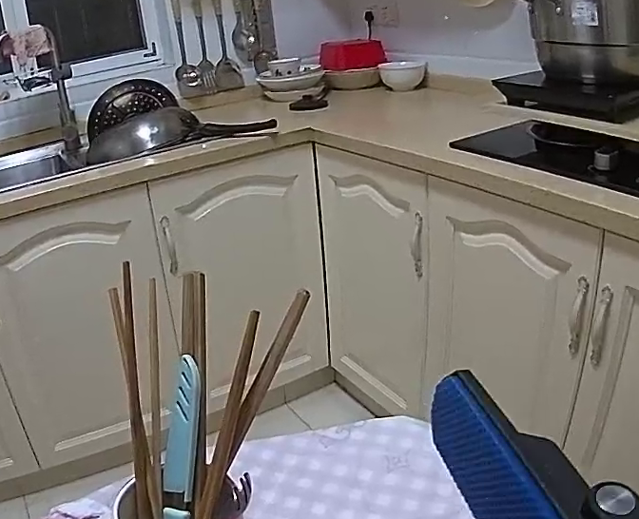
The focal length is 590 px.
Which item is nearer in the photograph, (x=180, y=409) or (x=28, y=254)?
(x=180, y=409)

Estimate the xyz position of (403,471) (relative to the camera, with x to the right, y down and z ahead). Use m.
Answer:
(0.080, 0.186, 0.493)

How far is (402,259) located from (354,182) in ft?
0.70

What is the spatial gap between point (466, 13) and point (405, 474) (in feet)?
4.72

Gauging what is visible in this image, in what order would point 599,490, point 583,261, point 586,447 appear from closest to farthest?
point 599,490
point 583,261
point 586,447

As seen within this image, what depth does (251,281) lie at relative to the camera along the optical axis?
146.3cm

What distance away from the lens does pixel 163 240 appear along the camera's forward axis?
4.237 ft

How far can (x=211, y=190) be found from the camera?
1322 mm

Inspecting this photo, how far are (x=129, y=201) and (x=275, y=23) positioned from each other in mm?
977

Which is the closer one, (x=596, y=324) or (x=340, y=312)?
(x=596, y=324)

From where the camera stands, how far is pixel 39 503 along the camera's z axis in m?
1.30

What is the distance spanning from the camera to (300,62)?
1.80 meters

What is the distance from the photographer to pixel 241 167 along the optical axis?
1344 mm

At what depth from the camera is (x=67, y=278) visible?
1.19 meters

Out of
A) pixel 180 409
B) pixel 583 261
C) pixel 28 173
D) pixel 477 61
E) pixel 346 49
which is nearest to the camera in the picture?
pixel 180 409

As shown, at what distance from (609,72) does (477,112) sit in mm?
474

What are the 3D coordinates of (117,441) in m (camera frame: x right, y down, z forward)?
(-0.501, 0.478, 1.399)

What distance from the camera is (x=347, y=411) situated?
64.70 inches

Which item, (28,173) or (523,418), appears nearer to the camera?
(523,418)

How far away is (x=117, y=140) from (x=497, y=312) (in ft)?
3.13

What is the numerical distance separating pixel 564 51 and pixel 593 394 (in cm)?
60.0

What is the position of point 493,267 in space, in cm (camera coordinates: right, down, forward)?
(31.9, 1.8, 104.3)

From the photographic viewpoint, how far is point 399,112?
147.5 cm
